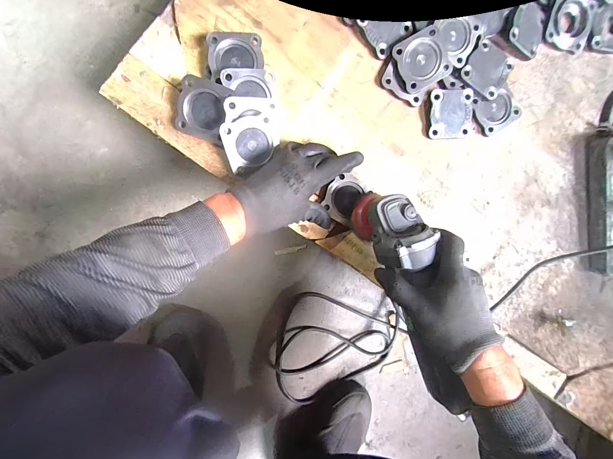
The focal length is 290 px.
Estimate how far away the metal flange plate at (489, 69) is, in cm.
42.2
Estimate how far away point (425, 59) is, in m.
0.397
